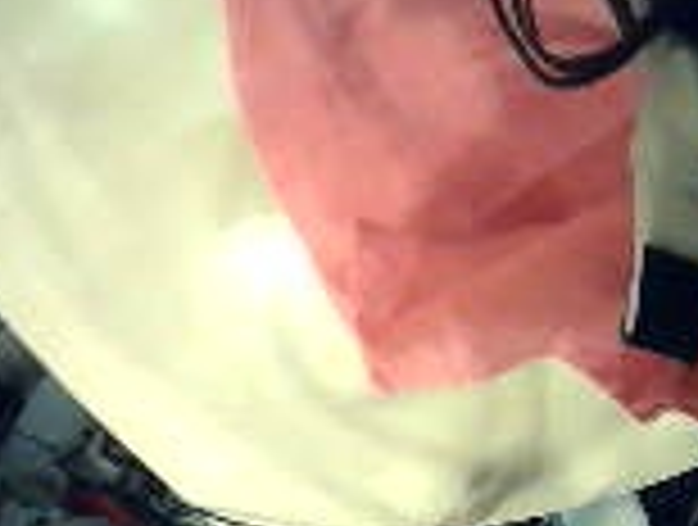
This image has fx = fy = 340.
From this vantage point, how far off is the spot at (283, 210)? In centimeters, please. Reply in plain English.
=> Somewhere near 16.3 cm.
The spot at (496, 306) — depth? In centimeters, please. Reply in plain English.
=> I'd say 15.9 cm.
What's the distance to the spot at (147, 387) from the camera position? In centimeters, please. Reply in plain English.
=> The spot at (147, 387) sits about 19.6 cm away.
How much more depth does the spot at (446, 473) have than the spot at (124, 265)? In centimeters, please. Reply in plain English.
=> Around 6.4 cm, I think.
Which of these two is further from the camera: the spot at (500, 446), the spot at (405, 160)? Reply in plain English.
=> The spot at (500, 446).
